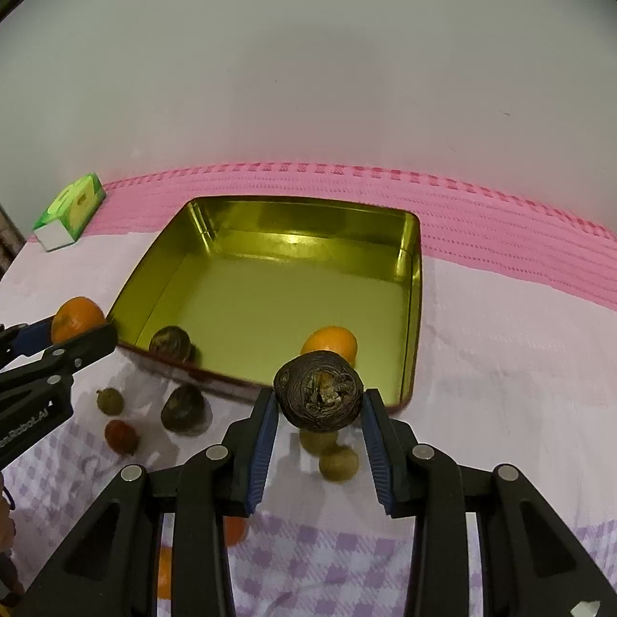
**Question:** To guide a person at the camera from the dark wrinkled fruit @ (319, 390) to the dark brown fruit @ (121, 438), do I say go left or right?
**Answer:** left

**Question:** Seen from behind a backlit sign showing this photo, does the dark wrinkled fruit @ (319, 390) appear to the right or left of the dark brown fruit @ (121, 438)?
**Answer:** left

**Question:** If paint floods the photo upward from the bottom, does the orange @ (337, 339) stay clear of it longer than the dark brown fruit @ (121, 438)?
**Answer:** yes

**Question:** If depth keying removed only the more distant of the dark brown fruit @ (121, 438) and the dark wrinkled fruit @ (319, 390), would the dark wrinkled fruit @ (319, 390) disappear from the picture?
**Answer:** no

